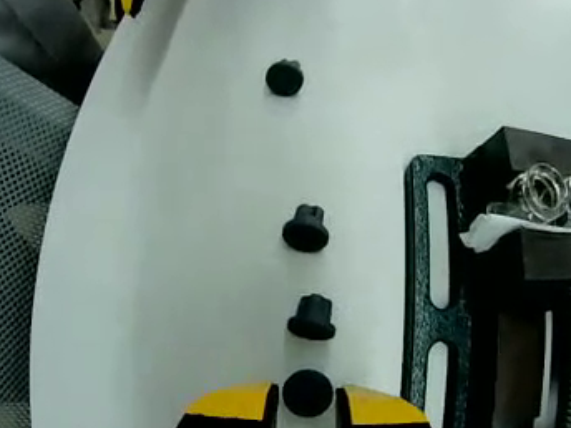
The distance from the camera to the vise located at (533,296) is 10 centimeters.
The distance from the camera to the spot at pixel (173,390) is 13 centimeters.
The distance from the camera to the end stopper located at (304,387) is 12 centimeters.
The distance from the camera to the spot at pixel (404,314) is 14 centimeters.
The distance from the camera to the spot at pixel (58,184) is 17 centimeters.
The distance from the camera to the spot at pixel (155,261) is 15 centimeters.
